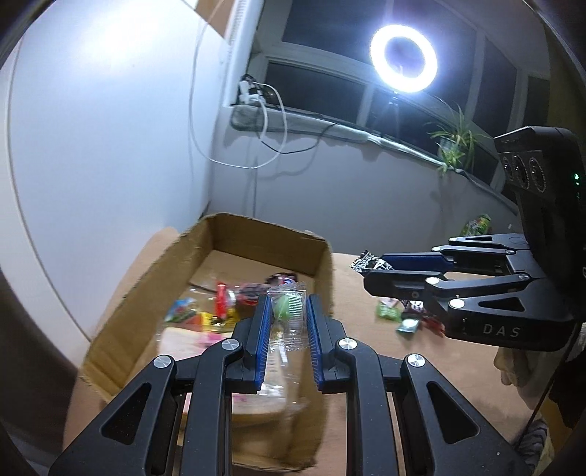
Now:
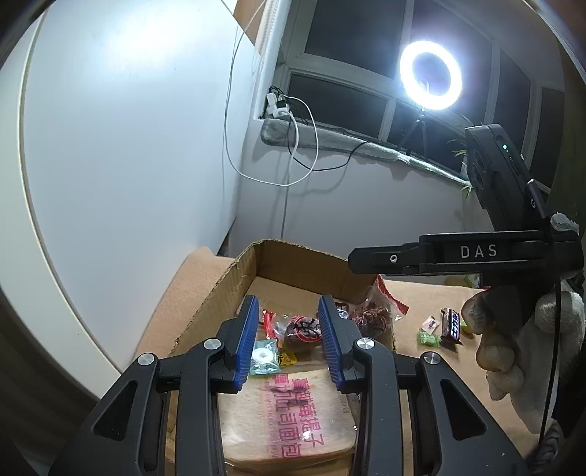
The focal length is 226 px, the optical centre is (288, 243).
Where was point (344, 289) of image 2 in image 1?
[295, 260]
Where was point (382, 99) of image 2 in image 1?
[360, 84]
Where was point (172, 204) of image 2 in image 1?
[135, 186]
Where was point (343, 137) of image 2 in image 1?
[312, 120]
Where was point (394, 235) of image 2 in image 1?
[367, 216]
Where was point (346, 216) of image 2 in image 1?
[317, 198]
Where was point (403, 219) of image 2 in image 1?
[375, 200]
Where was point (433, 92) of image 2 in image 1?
[406, 75]
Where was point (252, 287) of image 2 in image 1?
[208, 259]
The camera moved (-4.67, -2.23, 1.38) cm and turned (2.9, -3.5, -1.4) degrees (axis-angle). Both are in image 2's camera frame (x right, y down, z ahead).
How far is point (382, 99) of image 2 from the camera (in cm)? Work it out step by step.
Match in image 1: (360, 84)
Lens distortion: too large to triangulate
Depth ≈ 113.5 cm
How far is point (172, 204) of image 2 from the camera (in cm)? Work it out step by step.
Match in image 1: (135, 186)
Lens distortion: too large to triangulate
Depth ≈ 25.2 cm
